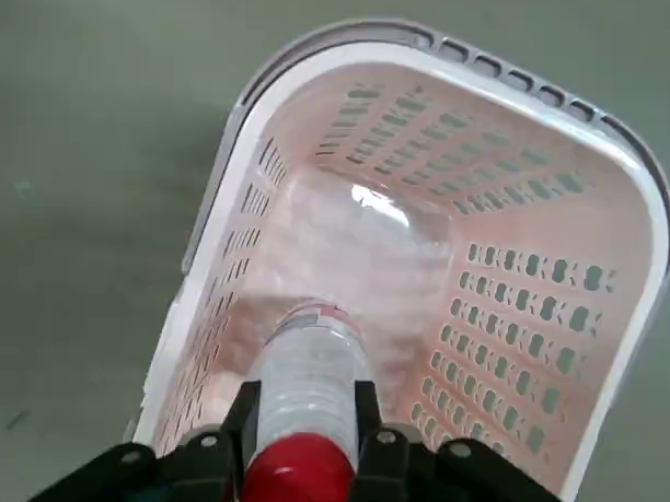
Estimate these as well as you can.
Estimate how far from the lens the single pink basket at [530, 280] is. Roughly is fine. Don't use digits. Answer: two hundred fifty-four millimetres
distance from camera to the spot at pixel [66, 97]? Roughly is fine. Don't use digits. Answer: three hundred two millimetres
Say the depth of the spot at pixel [80, 170]. Roughly is fine. Don't use digits. Answer: three hundred seven millimetres
Find the depth of the spot at pixel [46, 187]. Roughly is fine. Don't use digits. Answer: three hundred five millimetres
Distance of the spot at pixel [305, 130] from the lens? Roughly is fine. Don't use digits. Answer: two hundred thirty-seven millimetres
I need to know which of the spot at pixel [651, 80] and the spot at pixel [441, 132] is farther from the camera. Answer: the spot at pixel [651, 80]
Can you tell how far the spot at pixel [486, 279] is from the camera? Roughly is fine. Don't use digits. Answer: two hundred ninety-nine millimetres
Taking depth into account, what's the distance between the spot at pixel [80, 170] and the single pink basket at [530, 280]? Roughly is fine. Don't use digits. Answer: three hundred seventeen millimetres
